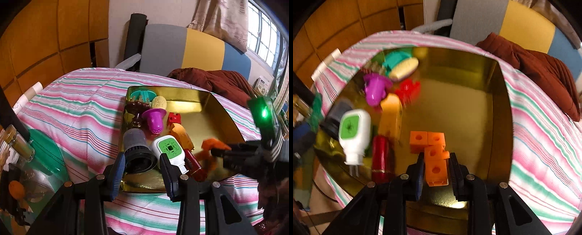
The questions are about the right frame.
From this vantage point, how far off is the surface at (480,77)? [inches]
The depth is 8.4 inches.
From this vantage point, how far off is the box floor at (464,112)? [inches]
The depth is 7.0 inches.
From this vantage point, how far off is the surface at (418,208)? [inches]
The depth is 4.5 inches.
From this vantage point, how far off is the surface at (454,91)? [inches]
The depth is 7.8 inches.
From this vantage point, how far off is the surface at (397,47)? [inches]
The depth is 8.1 inches.
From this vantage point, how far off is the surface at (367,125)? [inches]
The depth is 4.9 inches.
